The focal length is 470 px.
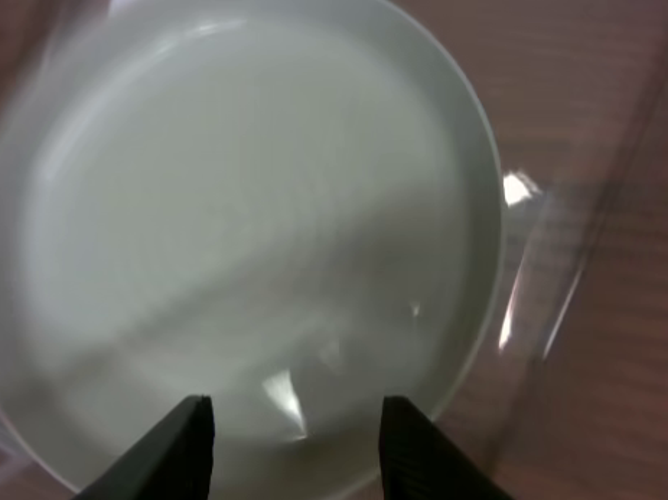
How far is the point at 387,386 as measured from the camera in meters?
0.173

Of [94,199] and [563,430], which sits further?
[94,199]

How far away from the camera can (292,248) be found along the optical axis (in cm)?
17.9

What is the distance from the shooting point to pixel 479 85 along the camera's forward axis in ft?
0.586

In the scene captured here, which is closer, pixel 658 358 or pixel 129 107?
pixel 658 358

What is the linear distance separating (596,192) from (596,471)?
0.095m

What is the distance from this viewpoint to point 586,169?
172mm

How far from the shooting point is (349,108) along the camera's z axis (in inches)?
7.19

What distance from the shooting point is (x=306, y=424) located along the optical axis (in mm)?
174

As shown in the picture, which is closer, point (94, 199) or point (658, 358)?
point (658, 358)

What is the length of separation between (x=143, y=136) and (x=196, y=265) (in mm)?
60

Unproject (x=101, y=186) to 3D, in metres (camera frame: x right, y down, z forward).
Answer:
(-0.099, -0.027, 0.190)

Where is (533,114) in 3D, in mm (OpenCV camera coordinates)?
(71, -49, 175)

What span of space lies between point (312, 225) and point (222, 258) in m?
0.038

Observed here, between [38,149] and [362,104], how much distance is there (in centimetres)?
13.9

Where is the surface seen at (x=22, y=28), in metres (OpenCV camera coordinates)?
(-0.151, -0.108, 0.212)

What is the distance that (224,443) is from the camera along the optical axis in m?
0.173

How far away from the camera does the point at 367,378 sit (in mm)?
174

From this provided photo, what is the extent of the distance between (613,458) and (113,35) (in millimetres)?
251

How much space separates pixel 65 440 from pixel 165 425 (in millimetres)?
133

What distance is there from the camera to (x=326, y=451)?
172mm
